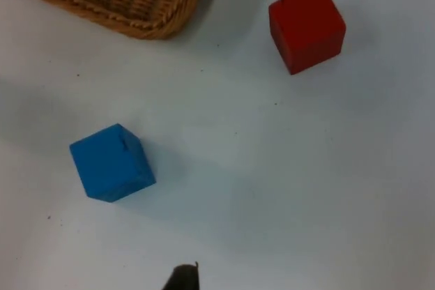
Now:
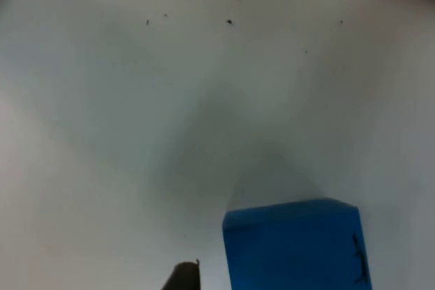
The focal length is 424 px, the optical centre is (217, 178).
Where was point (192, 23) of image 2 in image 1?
[65, 78]
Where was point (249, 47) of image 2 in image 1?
[91, 81]
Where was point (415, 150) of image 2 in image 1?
[172, 104]
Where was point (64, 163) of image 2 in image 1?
[19, 153]
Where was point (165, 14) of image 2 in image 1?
[53, 78]
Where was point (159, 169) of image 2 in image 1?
[62, 144]
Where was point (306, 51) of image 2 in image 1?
[116, 76]
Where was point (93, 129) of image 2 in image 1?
[30, 135]
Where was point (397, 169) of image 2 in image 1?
[166, 114]
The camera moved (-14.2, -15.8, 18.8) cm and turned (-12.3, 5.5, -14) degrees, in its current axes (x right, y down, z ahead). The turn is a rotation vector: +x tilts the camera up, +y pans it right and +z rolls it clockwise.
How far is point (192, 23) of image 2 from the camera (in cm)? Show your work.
Same point in image 1: (65, 78)
Lens distortion: small
With the camera's turn undone = (65, 78) rotated by (12.3, -5.5, 14) degrees = (46, -76)
Disparity in x = 46 - 192 = -146 px
Pixels from centre = 46 - 217 = -171 px
Depth = (focal length × move right - pixels from centre × move ahead) / disparity = (424 × (-14.2) - (-171) × 18.8) / (-146) = (-6020.8 - (-3214.8)) / (-146) = -2806 / (-146) = 19.2 cm
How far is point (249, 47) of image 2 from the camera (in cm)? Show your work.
Same point in image 1: (91, 81)
Lens distortion: small
With the camera's turn undone = (91, 81) rotated by (12.3, -5.5, 14) degrees = (75, -63)
Disparity in x = 75 - 249 = -174 px
Pixels from centre = 75 - 217 = -142 px
Depth = (focal length × move right - pixels from centre × move ahead) / disparity = (424 × (-14.2) - (-142) × 18.8) / (-174) = (-6020.8 - (-2669.6)) / (-174) = -3351.2 / (-174) = 19.3 cm
